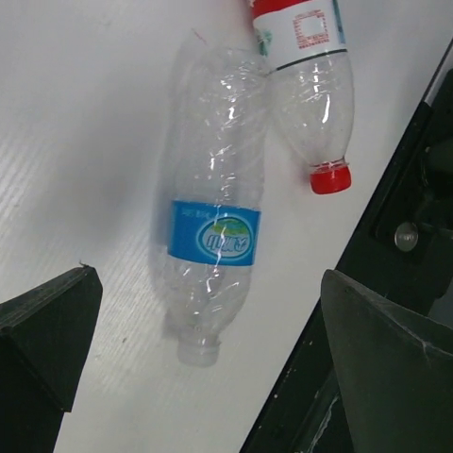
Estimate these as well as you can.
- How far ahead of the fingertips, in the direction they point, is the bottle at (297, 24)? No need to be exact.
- 20 centimeters.
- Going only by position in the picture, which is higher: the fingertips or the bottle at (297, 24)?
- The bottle at (297, 24).
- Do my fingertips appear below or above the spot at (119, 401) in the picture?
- Above.
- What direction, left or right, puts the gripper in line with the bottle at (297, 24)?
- Right.
